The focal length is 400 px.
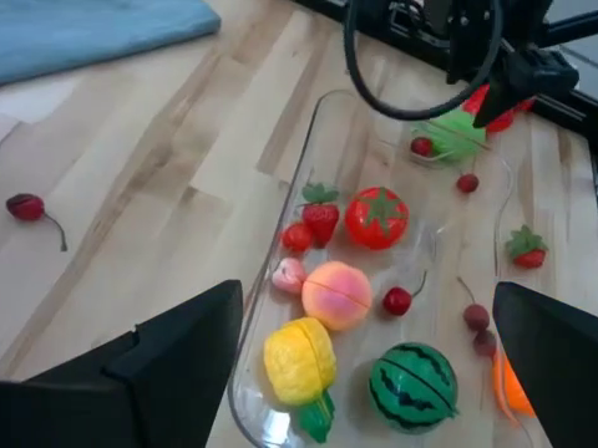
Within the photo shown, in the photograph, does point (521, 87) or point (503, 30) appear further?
point (503, 30)

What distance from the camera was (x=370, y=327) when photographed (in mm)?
334

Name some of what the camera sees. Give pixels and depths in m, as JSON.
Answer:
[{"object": "tomato", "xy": [376, 218], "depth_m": 0.332}, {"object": "striped melon", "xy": [411, 386], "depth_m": 0.260}, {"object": "yellow fruit", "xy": [300, 357], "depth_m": 0.263}]

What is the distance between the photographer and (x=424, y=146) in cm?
44.5

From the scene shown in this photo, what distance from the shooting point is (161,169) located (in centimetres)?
36.4

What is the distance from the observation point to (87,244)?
0.32 metres

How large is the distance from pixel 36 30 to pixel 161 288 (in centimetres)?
27.9

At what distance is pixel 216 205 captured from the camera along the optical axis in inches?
14.11

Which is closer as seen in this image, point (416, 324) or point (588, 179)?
point (416, 324)

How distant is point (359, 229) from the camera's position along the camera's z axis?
337mm

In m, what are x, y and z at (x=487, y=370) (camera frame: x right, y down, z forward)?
(0.165, 0.128, 0.337)

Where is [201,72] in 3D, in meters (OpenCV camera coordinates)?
(-0.101, -0.158, 0.432)

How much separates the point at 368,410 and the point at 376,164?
0.24 m

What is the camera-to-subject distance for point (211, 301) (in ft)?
0.30

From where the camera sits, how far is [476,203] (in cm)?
43.3

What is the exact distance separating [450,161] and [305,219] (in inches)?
8.48

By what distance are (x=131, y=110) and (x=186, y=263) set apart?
0.535 feet

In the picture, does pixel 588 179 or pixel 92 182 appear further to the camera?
pixel 588 179
